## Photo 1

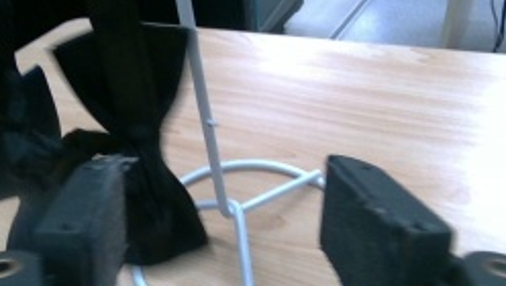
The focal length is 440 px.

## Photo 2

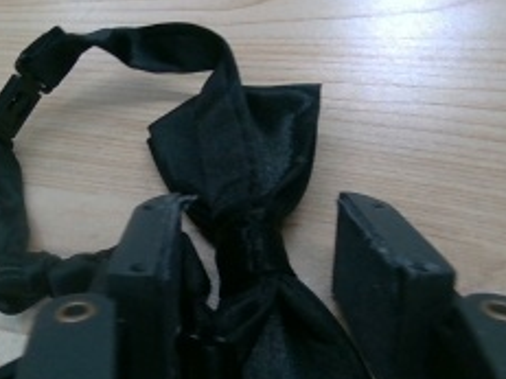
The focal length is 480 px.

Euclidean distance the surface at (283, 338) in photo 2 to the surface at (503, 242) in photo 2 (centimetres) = 6.7
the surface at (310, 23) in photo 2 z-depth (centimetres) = 16.5
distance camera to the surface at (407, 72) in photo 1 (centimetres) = 40.0
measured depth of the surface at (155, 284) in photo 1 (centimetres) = 24.2
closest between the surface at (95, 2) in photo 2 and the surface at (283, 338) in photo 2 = surface at (283, 338) in photo 2
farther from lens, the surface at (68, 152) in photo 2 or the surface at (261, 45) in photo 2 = surface at (261, 45) in photo 2
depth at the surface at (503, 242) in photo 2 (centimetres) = 11.7
